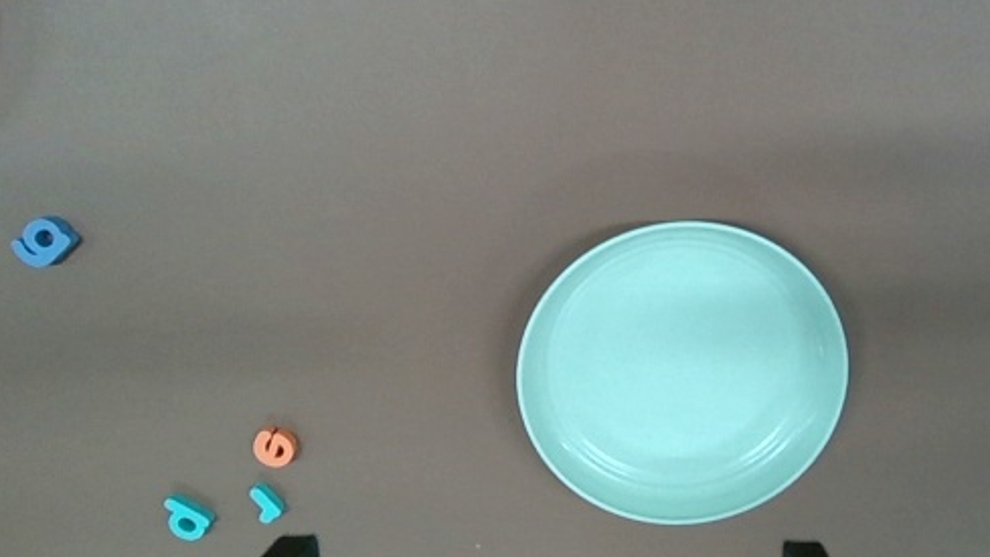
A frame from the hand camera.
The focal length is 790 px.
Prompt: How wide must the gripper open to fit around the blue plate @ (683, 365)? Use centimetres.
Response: Probably around 19.8 cm.

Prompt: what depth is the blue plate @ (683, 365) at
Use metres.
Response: It's roughly 0.489 m from the lens.

